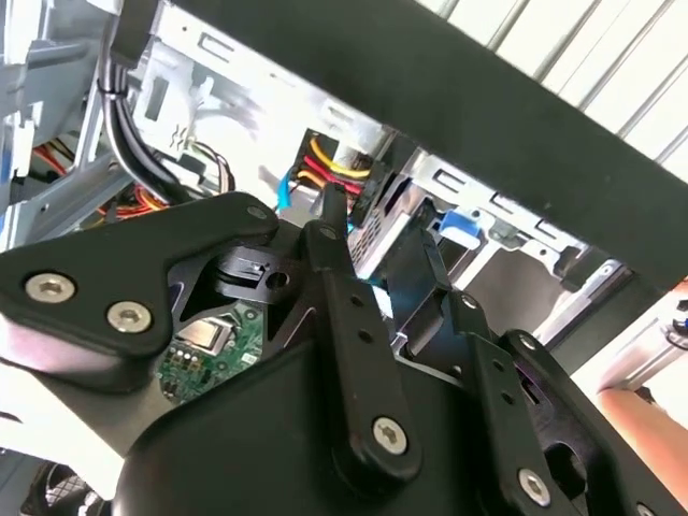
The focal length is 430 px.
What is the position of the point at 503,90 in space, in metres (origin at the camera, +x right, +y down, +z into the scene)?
(0.051, -0.052, 0.134)

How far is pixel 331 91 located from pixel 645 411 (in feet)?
1.50

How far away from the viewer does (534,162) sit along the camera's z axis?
14.5 centimetres

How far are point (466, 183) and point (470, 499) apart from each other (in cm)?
11.1

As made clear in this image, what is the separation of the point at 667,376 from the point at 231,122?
48.4cm

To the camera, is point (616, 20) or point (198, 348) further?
point (198, 348)

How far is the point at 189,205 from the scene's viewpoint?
0.327 ft

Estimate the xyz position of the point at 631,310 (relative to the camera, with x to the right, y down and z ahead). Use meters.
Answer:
(0.120, 0.023, 0.175)

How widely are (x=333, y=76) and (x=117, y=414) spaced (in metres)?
0.11

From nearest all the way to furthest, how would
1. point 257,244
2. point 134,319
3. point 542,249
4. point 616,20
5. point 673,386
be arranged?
point 134,319 < point 257,244 < point 542,249 < point 616,20 < point 673,386

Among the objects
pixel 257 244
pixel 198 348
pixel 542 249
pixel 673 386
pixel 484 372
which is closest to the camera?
pixel 484 372

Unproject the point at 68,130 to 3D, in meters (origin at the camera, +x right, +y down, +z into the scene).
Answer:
(-0.186, -0.085, 0.285)

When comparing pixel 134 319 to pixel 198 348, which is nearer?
pixel 134 319

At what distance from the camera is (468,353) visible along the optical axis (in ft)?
0.32

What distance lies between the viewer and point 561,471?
0.308 feet

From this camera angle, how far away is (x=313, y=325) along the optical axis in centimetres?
9.1

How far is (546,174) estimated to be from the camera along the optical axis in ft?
0.48

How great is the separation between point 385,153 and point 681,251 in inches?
4.67

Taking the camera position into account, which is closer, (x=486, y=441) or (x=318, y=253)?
(x=486, y=441)

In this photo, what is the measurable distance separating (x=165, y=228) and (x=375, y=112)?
0.08 m

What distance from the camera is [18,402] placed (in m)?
0.07

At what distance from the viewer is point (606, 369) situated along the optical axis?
1.397 feet

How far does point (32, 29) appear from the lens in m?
0.14
